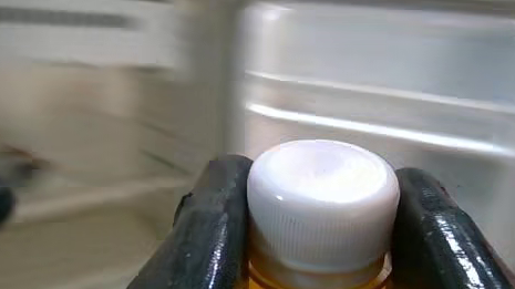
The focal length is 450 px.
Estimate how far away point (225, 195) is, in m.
0.079
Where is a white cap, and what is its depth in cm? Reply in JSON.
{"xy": [322, 196], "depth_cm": 7.7}
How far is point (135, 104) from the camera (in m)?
0.859
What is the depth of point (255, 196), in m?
0.081
